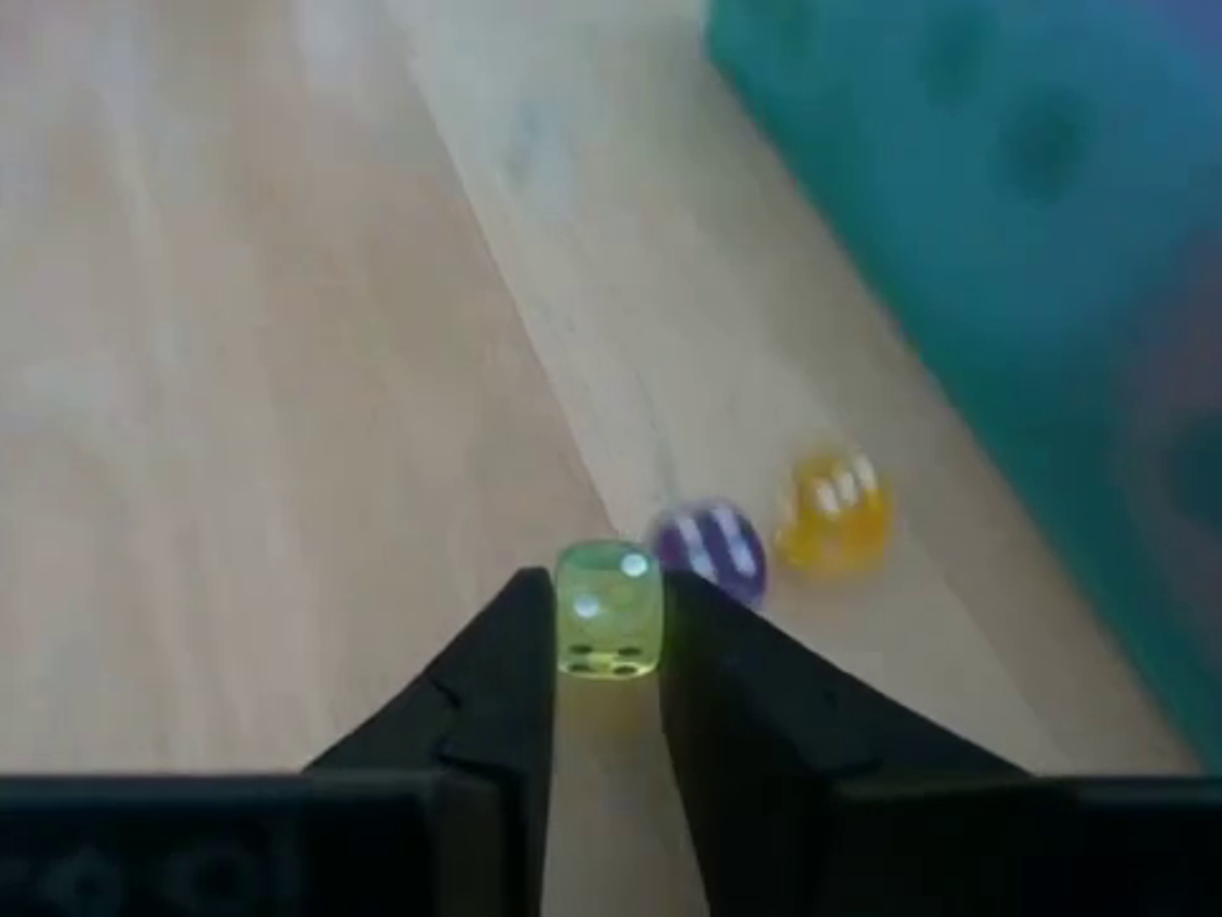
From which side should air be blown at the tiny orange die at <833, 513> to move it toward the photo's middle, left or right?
right
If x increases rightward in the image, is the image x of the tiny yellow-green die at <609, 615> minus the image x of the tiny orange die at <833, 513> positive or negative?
negative
